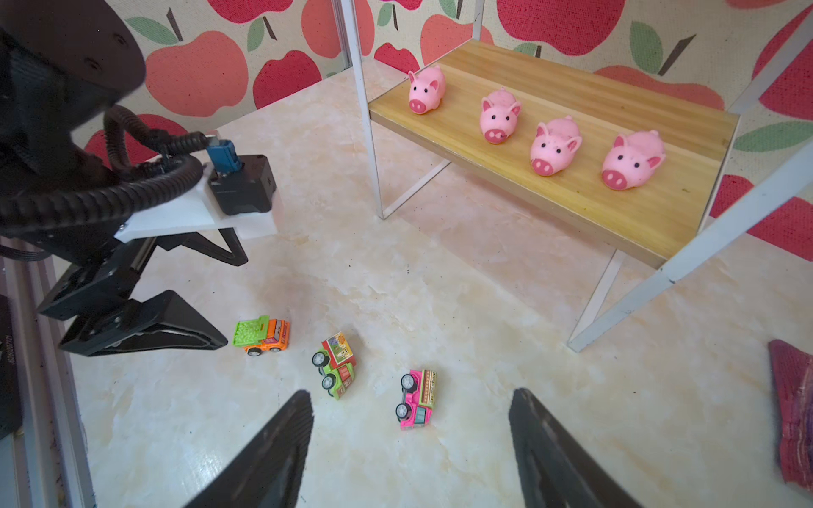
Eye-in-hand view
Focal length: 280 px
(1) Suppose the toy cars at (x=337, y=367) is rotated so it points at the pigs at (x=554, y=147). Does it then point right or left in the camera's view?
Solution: right
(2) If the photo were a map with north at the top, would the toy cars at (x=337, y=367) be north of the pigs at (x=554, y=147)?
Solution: no
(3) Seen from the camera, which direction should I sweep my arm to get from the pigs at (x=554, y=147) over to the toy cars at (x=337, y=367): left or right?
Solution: left
